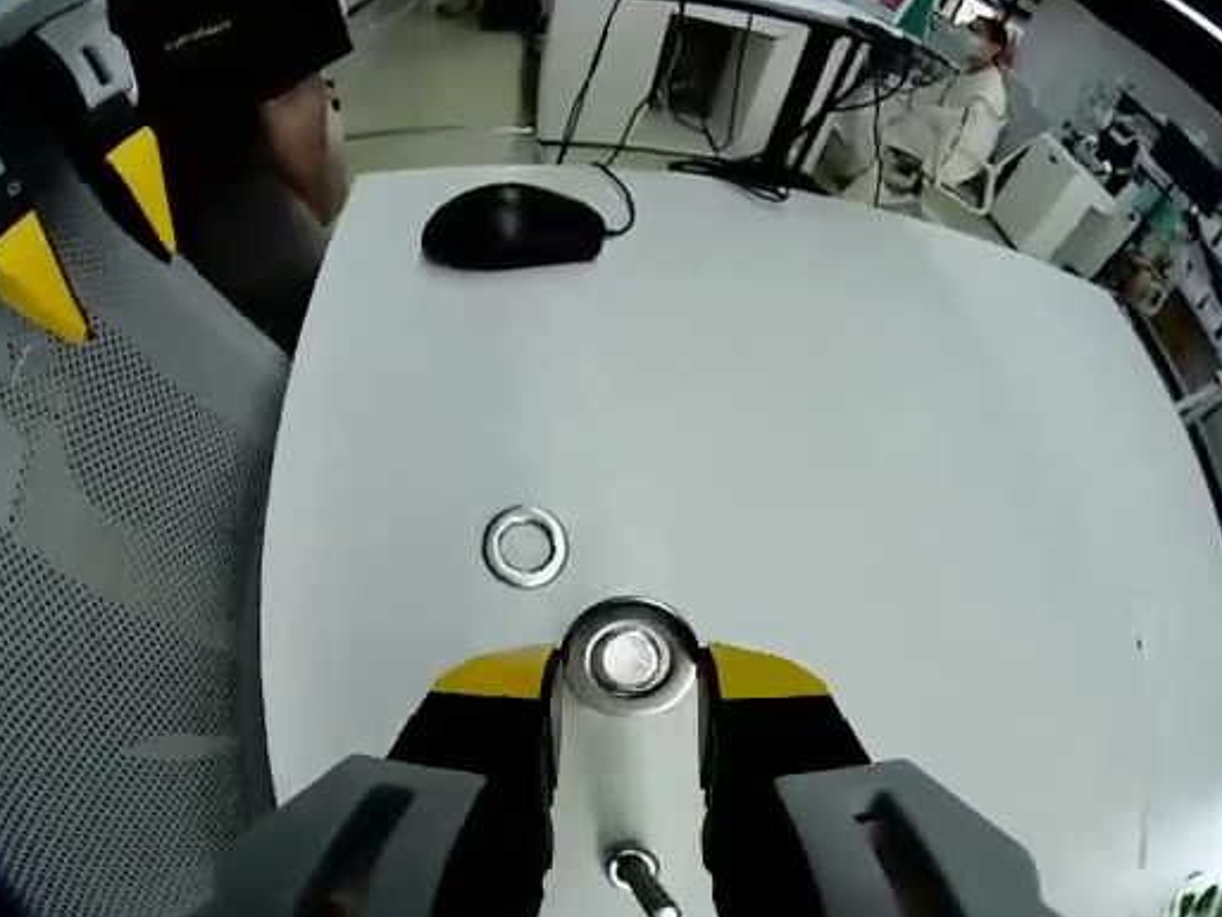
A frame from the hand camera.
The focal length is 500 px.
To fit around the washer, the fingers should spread 36 millimeters.
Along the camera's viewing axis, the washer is 207 millimeters out.
